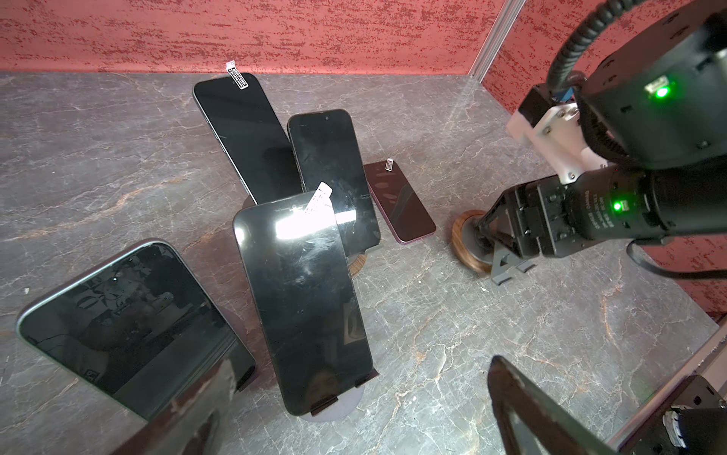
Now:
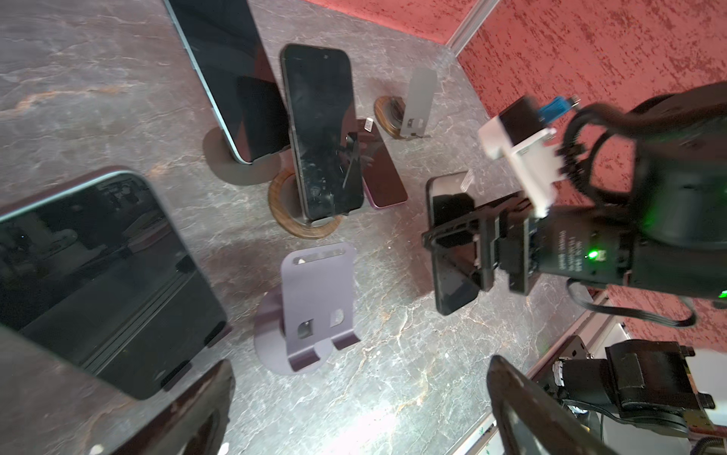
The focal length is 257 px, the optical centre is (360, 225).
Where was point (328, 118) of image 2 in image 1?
[335, 168]
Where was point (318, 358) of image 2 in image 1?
[338, 401]
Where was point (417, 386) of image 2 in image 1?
[465, 439]
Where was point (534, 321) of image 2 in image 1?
[623, 357]
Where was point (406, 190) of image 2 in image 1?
[434, 221]
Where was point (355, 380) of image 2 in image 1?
[389, 429]
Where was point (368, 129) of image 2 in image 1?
[389, 168]
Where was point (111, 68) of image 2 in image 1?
[178, 163]
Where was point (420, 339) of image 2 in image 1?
[464, 382]
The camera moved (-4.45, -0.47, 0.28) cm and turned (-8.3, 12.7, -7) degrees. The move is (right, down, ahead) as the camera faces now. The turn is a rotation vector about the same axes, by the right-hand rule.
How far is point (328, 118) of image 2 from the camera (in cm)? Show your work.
In image 1: (335, 168)
Lens distortion: small
With the camera's turn undone = (335, 168) rotated by (8.3, -12.7, 7) degrees = (283, 117)
Shift in x = 283 - 328 = -45 px
Pixels from centre = 283 - 360 = -77 px
Depth = (focal length * move right - pixels from centre * move ahead) / shift = (257 * (-4.45) - (-77) * 0.28) / (-45) = (-1143.65 - (-21.56)) / (-45) = -1122.09 / (-45) = 24.9 cm
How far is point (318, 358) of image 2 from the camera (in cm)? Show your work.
In image 1: (338, 401)
Lens distortion: small, but non-square pixels can throw off triangulation
Depth by eye ≈ 19.4 cm
